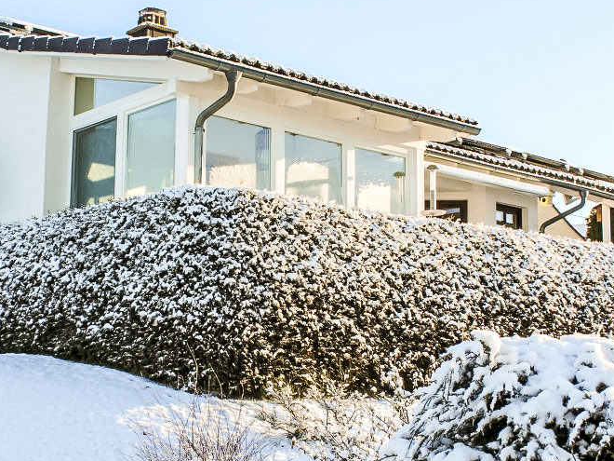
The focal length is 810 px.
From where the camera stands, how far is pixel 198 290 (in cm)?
845

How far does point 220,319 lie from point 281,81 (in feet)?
13.4

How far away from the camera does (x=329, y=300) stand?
9.02 m

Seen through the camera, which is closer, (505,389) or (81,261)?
(505,389)

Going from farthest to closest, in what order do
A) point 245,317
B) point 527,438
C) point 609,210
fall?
point 609,210 > point 245,317 > point 527,438

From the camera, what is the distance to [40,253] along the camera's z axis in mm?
10502

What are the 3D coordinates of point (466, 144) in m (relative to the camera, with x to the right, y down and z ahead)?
(3.81, -2.04, 19.74)

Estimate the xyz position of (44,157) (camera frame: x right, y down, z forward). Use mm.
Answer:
(-4002, -1105, 12326)

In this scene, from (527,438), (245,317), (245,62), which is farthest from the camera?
(245,62)

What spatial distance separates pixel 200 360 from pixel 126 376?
3.04ft

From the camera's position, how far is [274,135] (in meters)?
12.2

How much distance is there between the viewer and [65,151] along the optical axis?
1265cm

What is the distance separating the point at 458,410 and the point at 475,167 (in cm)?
1534

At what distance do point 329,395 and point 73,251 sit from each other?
12.5 feet

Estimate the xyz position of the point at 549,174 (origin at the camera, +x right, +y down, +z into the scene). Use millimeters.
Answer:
(5604, -1283, 19161)

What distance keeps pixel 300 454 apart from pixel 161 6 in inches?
366

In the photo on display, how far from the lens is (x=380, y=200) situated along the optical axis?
13.6 m

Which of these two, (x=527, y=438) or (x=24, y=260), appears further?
(x=24, y=260)

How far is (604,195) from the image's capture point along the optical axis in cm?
2039

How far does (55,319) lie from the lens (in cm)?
981

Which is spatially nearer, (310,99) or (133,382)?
(133,382)

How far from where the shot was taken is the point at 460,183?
19439 mm

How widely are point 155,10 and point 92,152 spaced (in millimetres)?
2848
